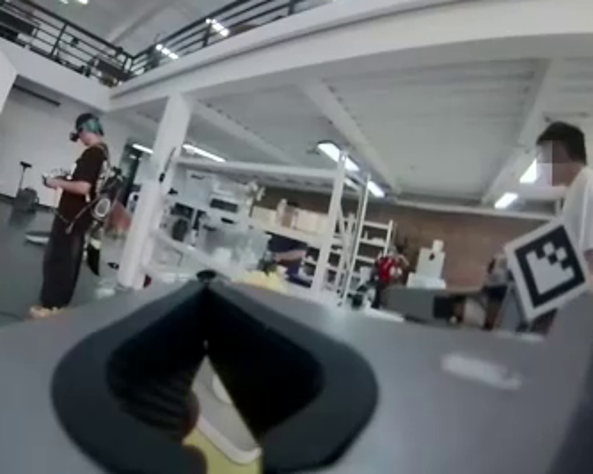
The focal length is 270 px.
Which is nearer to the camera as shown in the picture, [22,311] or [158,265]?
[22,311]

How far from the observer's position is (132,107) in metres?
3.318

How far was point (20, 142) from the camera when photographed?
3.029m

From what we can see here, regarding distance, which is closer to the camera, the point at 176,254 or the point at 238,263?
the point at 238,263

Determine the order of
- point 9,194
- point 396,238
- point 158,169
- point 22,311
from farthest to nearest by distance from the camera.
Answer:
point 396,238 > point 9,194 > point 158,169 > point 22,311

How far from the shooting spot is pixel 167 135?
2.626 meters

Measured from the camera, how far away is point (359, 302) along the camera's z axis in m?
2.743

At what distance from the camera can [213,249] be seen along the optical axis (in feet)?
7.681

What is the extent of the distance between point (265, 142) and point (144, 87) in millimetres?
2514

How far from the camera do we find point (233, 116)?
12.906 feet

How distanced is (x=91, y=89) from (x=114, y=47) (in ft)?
3.516

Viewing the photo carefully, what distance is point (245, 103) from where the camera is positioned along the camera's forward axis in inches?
133.63

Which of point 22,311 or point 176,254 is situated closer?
point 22,311

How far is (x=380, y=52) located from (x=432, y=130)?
221.1 centimetres

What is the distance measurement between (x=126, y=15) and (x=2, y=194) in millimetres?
5627

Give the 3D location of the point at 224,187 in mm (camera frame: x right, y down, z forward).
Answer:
(-623, -428, 2309)

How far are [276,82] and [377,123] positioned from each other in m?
1.792

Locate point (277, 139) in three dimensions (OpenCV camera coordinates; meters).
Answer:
(-0.282, -1.778, 4.794)

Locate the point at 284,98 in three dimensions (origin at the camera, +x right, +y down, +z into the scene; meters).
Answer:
(-0.064, -1.695, 3.091)

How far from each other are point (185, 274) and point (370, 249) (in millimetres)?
5376

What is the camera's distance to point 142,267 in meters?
2.766

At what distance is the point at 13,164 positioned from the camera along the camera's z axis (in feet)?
10.031

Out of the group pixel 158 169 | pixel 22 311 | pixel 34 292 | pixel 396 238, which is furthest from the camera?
pixel 396 238
